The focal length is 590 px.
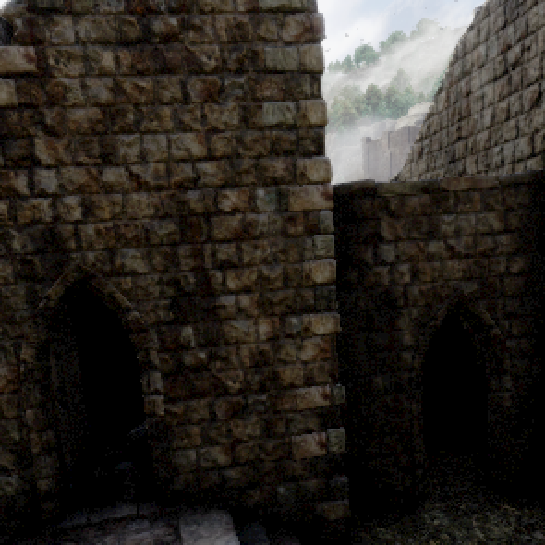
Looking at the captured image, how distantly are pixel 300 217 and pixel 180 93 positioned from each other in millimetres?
2598

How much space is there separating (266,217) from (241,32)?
2.74 m

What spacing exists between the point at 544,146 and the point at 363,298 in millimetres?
5082

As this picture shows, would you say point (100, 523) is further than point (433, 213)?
No

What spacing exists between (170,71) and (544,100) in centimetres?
769

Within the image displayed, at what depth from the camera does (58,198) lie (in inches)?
358

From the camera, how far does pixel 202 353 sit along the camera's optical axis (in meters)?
9.51

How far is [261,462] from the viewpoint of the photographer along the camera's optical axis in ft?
31.8

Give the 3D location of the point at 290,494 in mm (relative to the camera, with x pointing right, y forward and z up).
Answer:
(319, 9811, -3877)

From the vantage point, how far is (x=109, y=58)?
924 cm

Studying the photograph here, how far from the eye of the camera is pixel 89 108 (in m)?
9.19

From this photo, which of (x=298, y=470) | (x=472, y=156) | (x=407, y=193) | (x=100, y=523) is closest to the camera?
(x=100, y=523)

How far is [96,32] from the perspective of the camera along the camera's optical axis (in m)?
9.21

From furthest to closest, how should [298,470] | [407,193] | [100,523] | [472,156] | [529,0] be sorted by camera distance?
[472,156]
[529,0]
[407,193]
[298,470]
[100,523]

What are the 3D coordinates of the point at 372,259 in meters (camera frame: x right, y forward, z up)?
(1.85, 11.24, 0.17)

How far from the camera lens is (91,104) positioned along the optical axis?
919 cm

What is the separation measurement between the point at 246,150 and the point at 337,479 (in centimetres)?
570

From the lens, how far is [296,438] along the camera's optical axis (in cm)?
976

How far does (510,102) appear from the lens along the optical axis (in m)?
13.8

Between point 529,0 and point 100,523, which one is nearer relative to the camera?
point 100,523

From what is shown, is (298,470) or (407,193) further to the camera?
(407,193)

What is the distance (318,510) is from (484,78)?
35.4 ft

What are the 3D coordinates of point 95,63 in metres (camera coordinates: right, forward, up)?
(-2.60, 9.20, 2.96)
